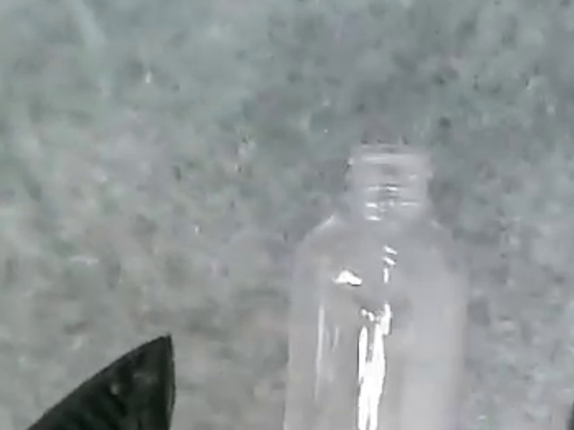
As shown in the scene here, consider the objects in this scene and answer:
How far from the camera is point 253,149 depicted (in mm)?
186

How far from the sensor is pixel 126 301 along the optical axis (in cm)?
19.0

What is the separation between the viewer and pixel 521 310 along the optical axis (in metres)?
0.21

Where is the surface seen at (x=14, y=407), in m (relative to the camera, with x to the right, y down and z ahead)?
(-0.071, 0.050, 0.192)

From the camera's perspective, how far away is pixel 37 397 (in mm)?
192

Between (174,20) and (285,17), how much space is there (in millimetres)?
26

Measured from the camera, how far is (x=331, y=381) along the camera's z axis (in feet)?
0.67

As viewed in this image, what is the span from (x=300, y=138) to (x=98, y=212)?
53 millimetres

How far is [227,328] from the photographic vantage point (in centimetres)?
19.6

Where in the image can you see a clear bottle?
[371, 415]

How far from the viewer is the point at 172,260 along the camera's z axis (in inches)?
7.45

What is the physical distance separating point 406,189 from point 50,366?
103 millimetres

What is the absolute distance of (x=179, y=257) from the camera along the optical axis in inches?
7.45

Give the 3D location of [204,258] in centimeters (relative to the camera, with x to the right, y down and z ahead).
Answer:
(-2.1, 1.1, 19.0)

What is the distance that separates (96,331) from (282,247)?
0.173 ft
